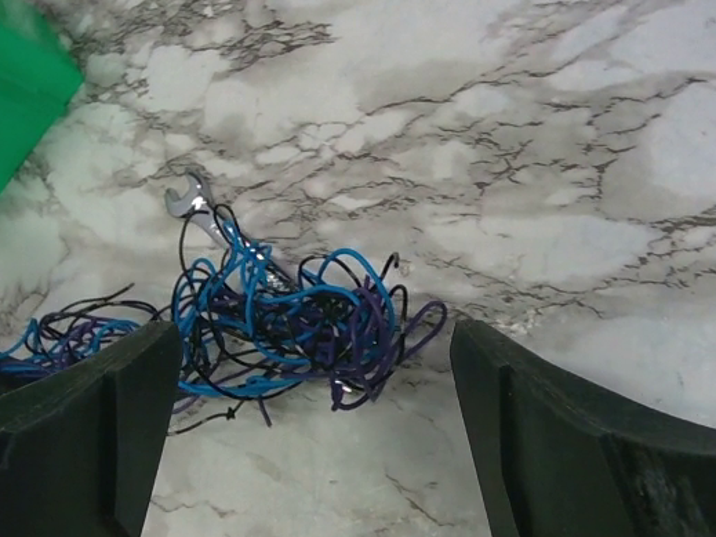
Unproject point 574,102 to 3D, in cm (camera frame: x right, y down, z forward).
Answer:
(7.9, -6.0, 19.8)

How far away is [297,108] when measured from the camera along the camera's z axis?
254 mm

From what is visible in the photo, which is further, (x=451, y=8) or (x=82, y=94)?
(x=82, y=94)

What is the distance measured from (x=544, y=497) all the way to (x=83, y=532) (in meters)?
0.076

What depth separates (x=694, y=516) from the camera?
0.053 m

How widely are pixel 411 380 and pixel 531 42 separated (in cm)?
13.8

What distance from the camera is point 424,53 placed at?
230mm

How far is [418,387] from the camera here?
20.2 centimetres

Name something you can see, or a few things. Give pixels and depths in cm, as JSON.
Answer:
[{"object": "silver wrench", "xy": [206, 209], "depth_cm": 26.3}]

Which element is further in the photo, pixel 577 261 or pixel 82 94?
pixel 82 94

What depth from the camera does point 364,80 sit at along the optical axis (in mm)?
241

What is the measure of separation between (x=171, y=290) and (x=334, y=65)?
0.134 meters

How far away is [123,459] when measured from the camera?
10.4cm

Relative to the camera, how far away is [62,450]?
0.270ft

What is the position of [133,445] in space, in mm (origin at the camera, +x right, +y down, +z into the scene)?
(-47, 37, 110)

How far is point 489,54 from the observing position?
0.712 feet

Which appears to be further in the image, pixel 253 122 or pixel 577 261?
pixel 253 122

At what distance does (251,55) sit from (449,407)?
198mm
